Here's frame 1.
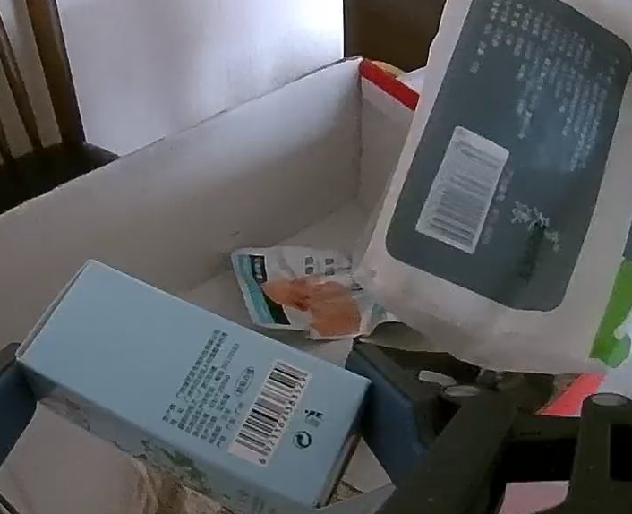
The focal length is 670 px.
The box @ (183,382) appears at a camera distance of 0.128 m.
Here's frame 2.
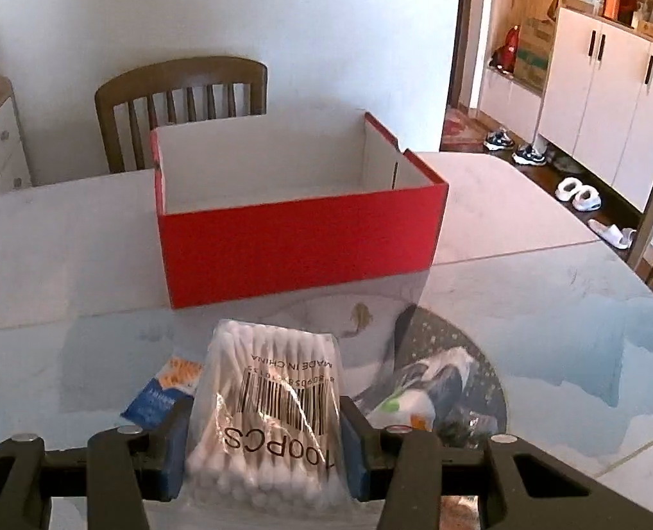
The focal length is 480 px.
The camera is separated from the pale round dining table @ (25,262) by 0.486 m.
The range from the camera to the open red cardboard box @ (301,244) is 0.443 m.
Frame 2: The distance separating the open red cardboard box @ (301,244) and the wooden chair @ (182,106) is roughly 0.938 m.
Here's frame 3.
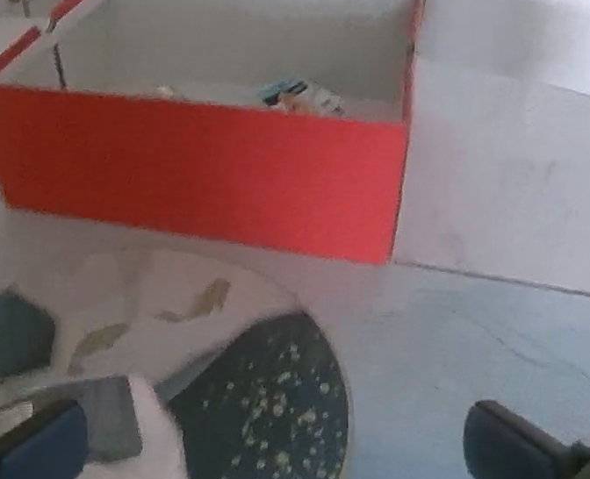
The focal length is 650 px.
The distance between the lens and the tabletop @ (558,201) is 0.473 m.
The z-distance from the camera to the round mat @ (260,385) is 0.350 m.
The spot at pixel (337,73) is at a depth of 0.552 m.
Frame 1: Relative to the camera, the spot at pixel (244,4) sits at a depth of 1.184 m.
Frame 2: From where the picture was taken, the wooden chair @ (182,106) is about 1.205 m away.
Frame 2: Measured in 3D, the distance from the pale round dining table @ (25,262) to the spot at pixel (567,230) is 0.722 m.
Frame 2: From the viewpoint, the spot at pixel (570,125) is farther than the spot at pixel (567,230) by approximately 1.749 m.
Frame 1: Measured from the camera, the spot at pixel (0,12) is 0.863 m away.
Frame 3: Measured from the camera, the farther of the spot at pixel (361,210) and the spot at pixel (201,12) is the spot at pixel (201,12).
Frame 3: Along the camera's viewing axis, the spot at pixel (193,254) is 0.421 m out.
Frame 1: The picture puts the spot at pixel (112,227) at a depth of 0.324 m.
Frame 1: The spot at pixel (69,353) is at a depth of 0.127 m.
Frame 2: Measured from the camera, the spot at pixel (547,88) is 2.480 m away.
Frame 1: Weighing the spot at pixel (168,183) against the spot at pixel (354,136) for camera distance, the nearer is the spot at pixel (168,183).
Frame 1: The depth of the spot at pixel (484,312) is 0.181 m.
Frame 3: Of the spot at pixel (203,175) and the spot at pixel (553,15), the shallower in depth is the spot at pixel (203,175).
